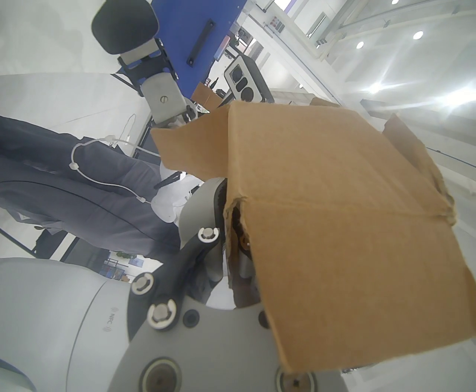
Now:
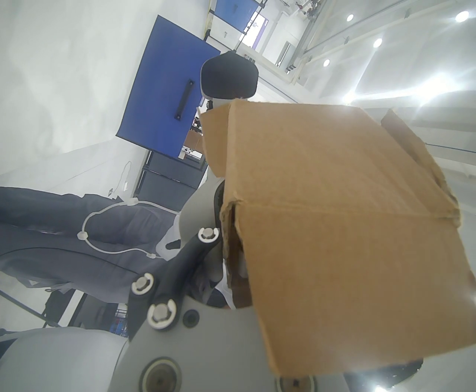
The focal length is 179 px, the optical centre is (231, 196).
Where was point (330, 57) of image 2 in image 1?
[365, 39]
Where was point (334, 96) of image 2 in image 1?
[360, 82]
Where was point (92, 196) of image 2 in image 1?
[90, 140]
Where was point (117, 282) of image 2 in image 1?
[108, 228]
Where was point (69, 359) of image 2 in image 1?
[47, 289]
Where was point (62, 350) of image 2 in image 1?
[41, 279]
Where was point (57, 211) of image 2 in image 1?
[53, 148]
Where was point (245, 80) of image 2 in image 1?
moved
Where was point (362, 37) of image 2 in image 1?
[403, 25]
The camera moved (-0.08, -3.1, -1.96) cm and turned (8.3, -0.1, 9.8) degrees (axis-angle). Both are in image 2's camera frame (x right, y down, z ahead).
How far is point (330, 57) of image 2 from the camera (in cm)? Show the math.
Same point in image 1: (365, 39)
Lens distortion: too large to triangulate
Depth by eye ≈ 490.1 cm
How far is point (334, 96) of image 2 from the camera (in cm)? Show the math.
Same point in image 1: (360, 82)
Lens distortion: too large to triangulate
Depth by eye ≈ 492.1 cm
